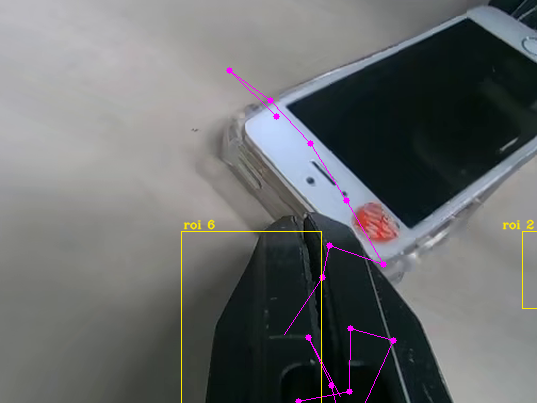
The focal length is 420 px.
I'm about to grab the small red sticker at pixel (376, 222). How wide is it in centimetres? 1.1 cm.
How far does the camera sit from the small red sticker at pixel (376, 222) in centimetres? 10.7 cm.
